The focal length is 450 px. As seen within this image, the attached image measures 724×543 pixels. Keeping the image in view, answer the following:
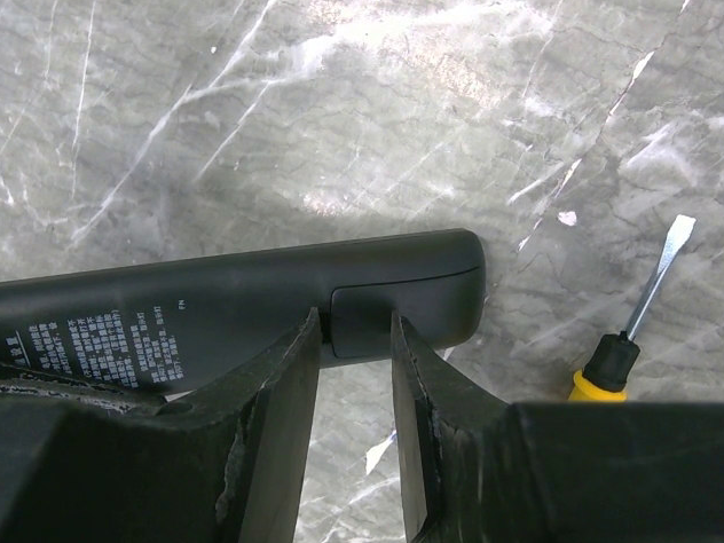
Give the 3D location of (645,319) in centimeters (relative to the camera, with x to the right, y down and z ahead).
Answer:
(10.7, 1.8, 16.7)

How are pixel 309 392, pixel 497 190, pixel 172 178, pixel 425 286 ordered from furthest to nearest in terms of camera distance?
pixel 172 178, pixel 497 190, pixel 425 286, pixel 309 392

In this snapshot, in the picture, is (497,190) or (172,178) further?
(172,178)

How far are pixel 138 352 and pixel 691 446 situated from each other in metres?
0.145

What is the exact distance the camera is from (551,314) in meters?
0.180

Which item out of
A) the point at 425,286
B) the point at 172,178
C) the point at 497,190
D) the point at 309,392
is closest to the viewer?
the point at 309,392

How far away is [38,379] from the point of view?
5.13 inches

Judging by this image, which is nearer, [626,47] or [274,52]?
[626,47]

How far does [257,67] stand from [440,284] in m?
0.123

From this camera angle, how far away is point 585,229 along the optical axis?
16.9 centimetres

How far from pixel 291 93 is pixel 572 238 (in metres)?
0.129

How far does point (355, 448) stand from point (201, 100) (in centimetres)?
18.0

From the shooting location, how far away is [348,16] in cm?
17.7

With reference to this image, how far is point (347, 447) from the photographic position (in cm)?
22.3

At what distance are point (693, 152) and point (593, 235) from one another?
0.042 m

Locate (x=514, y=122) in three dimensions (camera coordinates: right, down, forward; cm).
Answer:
(5.8, -5.6, 16.8)

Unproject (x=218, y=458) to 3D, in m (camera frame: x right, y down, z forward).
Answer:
(-0.019, 0.024, 0.059)

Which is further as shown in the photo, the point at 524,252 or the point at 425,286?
the point at 524,252

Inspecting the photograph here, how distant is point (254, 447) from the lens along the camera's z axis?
0.076 metres

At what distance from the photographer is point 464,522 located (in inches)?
2.09

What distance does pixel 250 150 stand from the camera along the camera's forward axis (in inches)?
7.98

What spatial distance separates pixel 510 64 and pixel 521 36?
1.0 centimetres

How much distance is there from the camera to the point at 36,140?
9.36 inches
